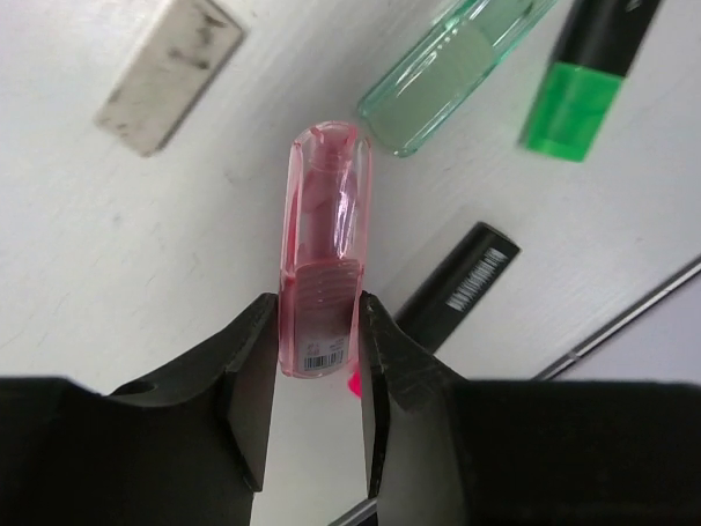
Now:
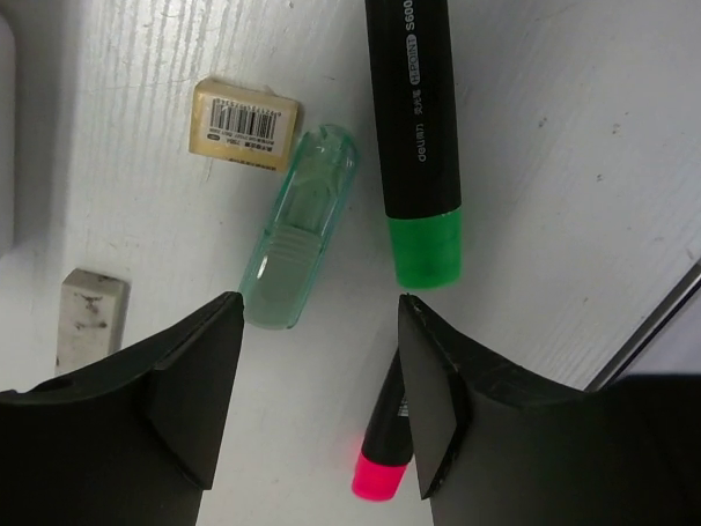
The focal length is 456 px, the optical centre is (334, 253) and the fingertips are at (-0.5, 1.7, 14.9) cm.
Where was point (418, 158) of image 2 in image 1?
[628, 4]
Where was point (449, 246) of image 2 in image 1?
[597, 118]
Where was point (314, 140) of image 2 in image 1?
out of view
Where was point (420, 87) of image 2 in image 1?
out of view
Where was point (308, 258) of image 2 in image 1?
[465, 79]
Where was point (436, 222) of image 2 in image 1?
[603, 85]
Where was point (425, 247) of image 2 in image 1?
[579, 110]
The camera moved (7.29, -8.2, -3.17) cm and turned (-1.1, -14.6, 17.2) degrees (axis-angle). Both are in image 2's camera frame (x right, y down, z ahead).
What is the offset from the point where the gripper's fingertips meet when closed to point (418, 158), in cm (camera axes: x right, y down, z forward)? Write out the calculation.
Match in image 1: (628, 4)
Lens distortion: small
Without the rotation = (628, 4) rotated by (1.1, 14.6, -17.2) degrees = (714, -174)
Shift in y = -174 - 158 = -332 px
Pixels from centre = -174 - 253 = -427 px
Depth = (focal length * move down - pixels from centre * move ahead) / shift = (456 * (-8.2) - (-427) * (-3.17)) / (-332) = (-3739.2 - 1353.59) / (-332) = -5092.79 / (-332) = 15.3 cm
Right of the camera = (x - centre x) * depth / focal length = (418 - 334) * 15.3 / 456 = 2.8 cm
Down from the camera = (y - centre y) * depth / focal length = (158 - 253) * 15.3 / 456 = -3.2 cm
Offset = (right, down, depth) - fingertips = (2.8, -3.2, 15.3) - (-0.5, 1.7, 14.9) = (3.3, -4.9, 0.4) cm
Between the fingers? no
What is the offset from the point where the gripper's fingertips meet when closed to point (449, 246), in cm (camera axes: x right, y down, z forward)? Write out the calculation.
Match in image 1: (597, 118)
Lens distortion: small
Without the rotation = (597, 118) rotated by (1.1, 14.6, -17.2) degrees = (714, -26)
Shift in y = -26 - 246 = -272 px
Pixels from centre = -26 - 253 = -279 px
Depth = (focal length * move down - pixels from centre * move ahead) / shift = (456 * (-8.2) - (-279) * (-3.17)) / (-272) = (-3739.2 - 884.43) / (-272) = -4623.63 / (-272) = 17.0 cm
Right of the camera = (x - centre x) * depth / focal length = (449 - 334) * 17.0 / 456 = 4.3 cm
Down from the camera = (y - centre y) * depth / focal length = (246 - 253) * 17.0 / 456 = -0.3 cm
Offset = (right, down, depth) - fingertips = (4.3, -0.3, 17.0) - (-0.5, 1.7, 14.9) = (4.8, -2.0, 2.1) cm
Between the fingers? no
